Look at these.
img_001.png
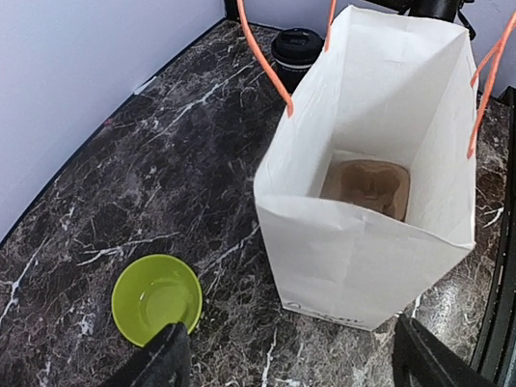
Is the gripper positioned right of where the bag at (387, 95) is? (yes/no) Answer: no
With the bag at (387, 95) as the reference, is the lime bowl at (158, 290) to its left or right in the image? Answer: left
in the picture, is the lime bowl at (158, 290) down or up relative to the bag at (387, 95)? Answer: down
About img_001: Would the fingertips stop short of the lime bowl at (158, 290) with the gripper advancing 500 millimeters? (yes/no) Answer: no
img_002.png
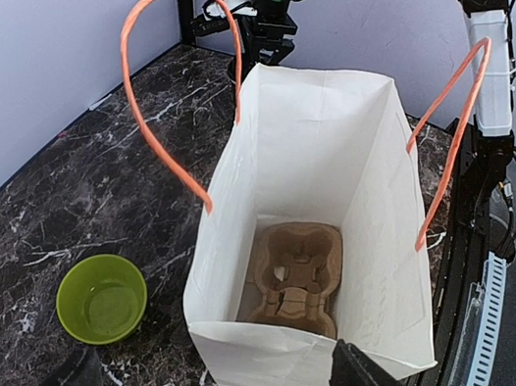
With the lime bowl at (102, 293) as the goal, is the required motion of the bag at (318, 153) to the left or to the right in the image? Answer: left
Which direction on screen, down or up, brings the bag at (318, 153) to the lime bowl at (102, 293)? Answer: down
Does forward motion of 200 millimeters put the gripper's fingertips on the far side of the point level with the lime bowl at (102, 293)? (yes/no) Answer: no
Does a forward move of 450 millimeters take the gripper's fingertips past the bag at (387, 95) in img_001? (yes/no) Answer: yes
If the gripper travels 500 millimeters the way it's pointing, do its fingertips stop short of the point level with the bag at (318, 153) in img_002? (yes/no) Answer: no
